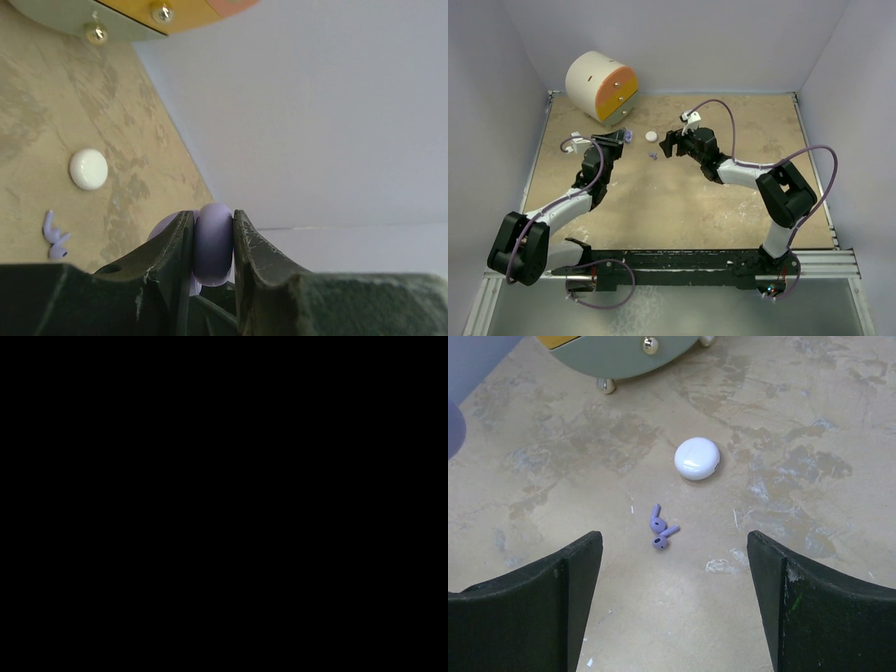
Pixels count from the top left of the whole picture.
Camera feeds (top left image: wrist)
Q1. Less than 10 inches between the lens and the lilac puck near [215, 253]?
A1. yes

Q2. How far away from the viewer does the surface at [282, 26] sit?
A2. 17.4 inches

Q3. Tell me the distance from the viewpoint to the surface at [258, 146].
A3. 26.0 inches

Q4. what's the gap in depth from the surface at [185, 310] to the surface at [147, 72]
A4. 15.3 inches

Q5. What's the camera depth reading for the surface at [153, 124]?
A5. 19.8 inches

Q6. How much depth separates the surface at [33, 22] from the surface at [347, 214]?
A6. 22.8 inches

